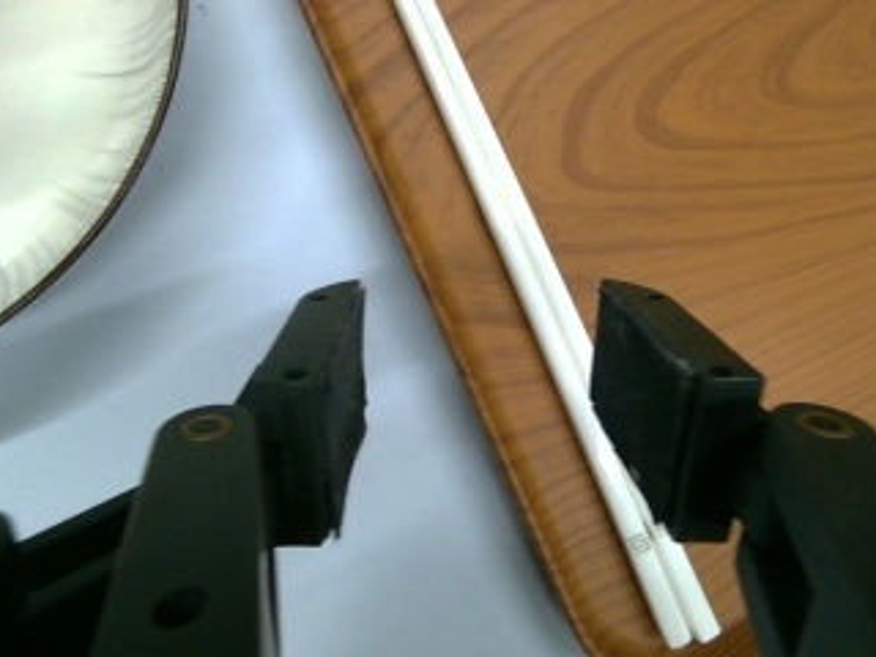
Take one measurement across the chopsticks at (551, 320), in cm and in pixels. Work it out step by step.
Physical span ≈ 1.3 cm
Endpoints: (531, 330), (576, 310)
Span in the image = √((576 - 531)² + (330 - 310)²) = 49 px
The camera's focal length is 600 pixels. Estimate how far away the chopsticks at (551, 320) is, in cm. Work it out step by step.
Distance from the camera = focal length · physical span / span in the image = 600 · 1.3 / 49 = 15.9 cm
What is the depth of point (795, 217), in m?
0.180
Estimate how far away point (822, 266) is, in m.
0.181
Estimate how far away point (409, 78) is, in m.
0.158
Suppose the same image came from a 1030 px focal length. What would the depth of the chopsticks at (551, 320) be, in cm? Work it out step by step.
Distance from the camera = focal length · physical span / span in the image = 1030 · 1.3 / 49 = 27.3 cm
